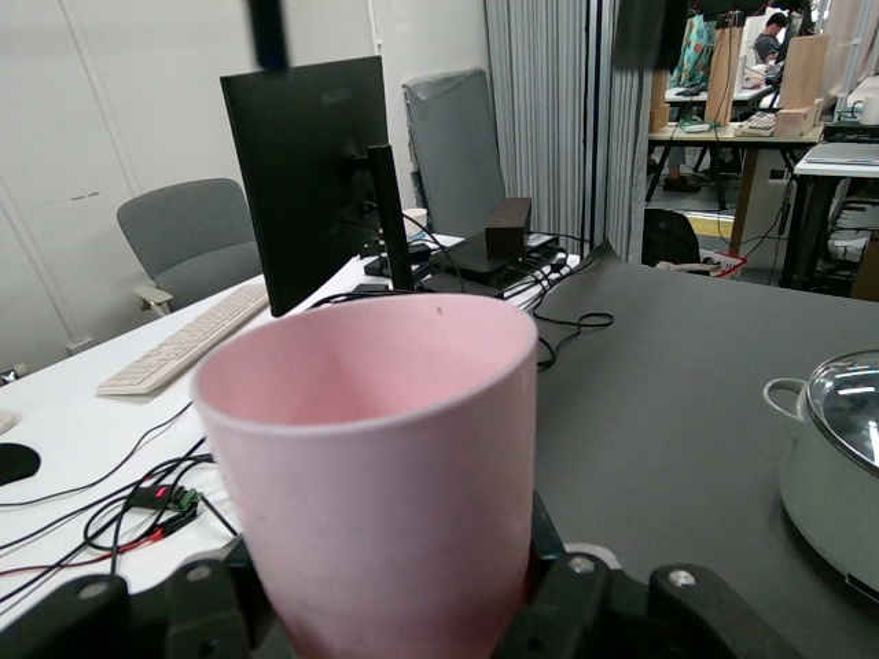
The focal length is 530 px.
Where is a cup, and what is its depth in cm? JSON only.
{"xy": [385, 453], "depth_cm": 7.8}
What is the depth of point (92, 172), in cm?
189.8
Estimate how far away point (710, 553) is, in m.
0.519
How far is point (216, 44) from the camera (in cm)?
215.8
